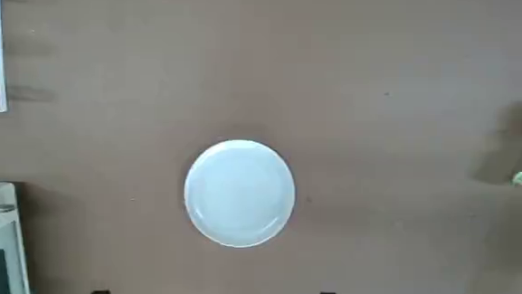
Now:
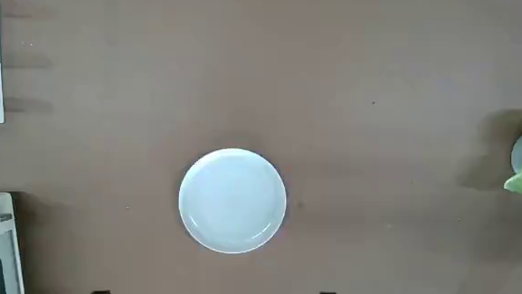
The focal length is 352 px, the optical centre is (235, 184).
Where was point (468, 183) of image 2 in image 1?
[480, 178]
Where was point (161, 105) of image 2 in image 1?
[167, 95]
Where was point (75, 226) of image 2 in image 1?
[79, 218]
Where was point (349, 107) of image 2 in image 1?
[360, 98]
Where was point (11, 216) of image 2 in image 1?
[14, 207]
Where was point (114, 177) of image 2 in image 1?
[118, 168]
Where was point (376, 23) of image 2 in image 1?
[391, 11]
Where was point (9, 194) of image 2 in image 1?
[12, 184]
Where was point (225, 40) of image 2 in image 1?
[234, 28]
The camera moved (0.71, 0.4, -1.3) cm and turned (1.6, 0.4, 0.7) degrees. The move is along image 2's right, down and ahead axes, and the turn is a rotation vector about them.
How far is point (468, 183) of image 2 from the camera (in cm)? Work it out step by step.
Same point in image 1: (480, 178)
Lens distortion: small
With the camera's turn undone = (480, 178) rotated by (-1.6, -0.4, -0.7) degrees = (476, 185)
Disparity in x = 476 - 468 = 8 px, too small to triangulate
Estimated depth ≈ 62.6 cm
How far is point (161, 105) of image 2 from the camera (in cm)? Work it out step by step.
Same point in image 1: (167, 95)
Lens distortion: small
With the camera's turn undone = (167, 95) rotated by (-1.6, -0.4, -0.7) degrees = (164, 106)
Disparity in x = 164 - 161 = 3 px, too small to triangulate
Estimated depth ≈ 59.5 cm
